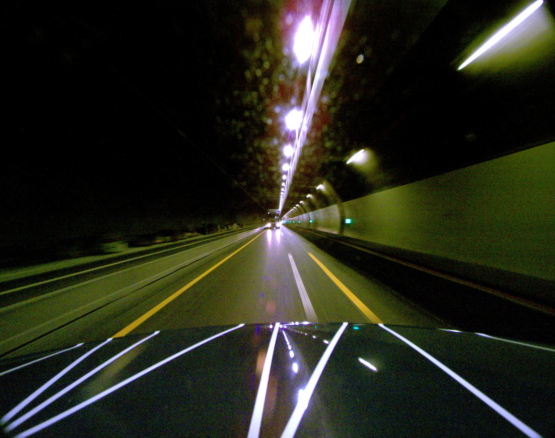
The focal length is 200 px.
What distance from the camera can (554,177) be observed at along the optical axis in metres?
4.30

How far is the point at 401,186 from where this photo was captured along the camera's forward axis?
30.4 ft

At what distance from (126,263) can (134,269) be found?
1.64 meters

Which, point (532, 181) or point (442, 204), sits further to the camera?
point (442, 204)

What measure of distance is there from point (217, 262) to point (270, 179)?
946 inches

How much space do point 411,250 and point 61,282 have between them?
12899 mm

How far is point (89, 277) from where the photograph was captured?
22.0 feet

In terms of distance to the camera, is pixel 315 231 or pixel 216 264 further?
pixel 315 231

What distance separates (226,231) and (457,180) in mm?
33356

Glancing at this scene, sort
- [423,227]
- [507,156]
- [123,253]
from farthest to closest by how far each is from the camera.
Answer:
[123,253] → [423,227] → [507,156]

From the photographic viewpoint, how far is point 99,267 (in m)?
8.26

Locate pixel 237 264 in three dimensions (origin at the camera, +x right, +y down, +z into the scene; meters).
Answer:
(-1.58, 1.82, 8.01)

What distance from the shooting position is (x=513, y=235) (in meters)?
5.15

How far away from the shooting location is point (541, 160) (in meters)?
4.43

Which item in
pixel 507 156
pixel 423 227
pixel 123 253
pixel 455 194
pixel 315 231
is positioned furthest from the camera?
pixel 315 231

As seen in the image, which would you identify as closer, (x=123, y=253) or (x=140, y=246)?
(x=123, y=253)

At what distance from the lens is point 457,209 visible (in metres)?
6.70

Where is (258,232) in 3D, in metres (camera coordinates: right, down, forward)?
(-2.76, 2.02, 29.77)

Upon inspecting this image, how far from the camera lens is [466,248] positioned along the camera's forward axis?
635cm

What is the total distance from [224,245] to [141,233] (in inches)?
314

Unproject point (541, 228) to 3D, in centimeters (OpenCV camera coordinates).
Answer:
(607, 21, 458)

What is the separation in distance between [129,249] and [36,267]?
516 centimetres

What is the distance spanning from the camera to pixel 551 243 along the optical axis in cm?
442
